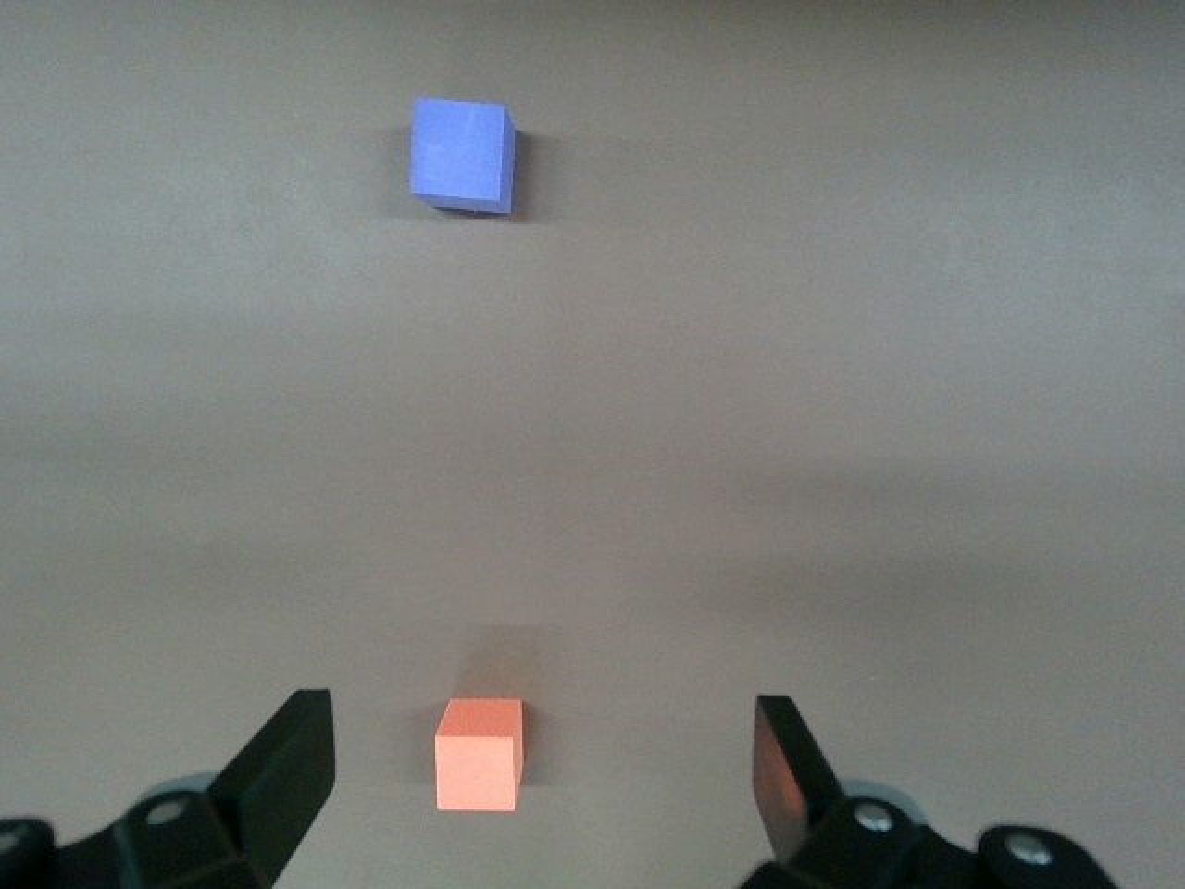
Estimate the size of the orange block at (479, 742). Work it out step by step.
Actual size ≈ 8.3 cm
Endpoints: (479, 699), (479, 810)
Size in pixels = 810 − 699 = 111 px
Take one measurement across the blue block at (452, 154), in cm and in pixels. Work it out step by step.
Actual size ≈ 6.7 cm
Endpoints: (412, 153), (514, 158)
Size in pixels = √((514 − 412)² + (158 − 153)²) = 102 px
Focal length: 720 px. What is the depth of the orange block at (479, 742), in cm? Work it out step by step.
Distance = focal length × actual size / size in pixels = 720 × 8.3 / 111 = 53.8 cm
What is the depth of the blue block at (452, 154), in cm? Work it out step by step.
Distance = focal length × actual size / size in pixels = 720 × 6.7 / 102 = 47.3 cm
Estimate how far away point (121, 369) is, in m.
0.554
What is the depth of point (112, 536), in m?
0.576
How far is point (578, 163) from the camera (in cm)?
53.0
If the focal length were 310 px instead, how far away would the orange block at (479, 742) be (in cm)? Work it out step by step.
Distance = focal length × actual size / size in pixels = 310 × 8.3 / 111 = 23.2 cm
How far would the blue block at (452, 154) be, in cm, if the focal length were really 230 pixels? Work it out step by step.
Distance = focal length × actual size / size in pixels = 230 × 6.7 / 102 = 15.1 cm
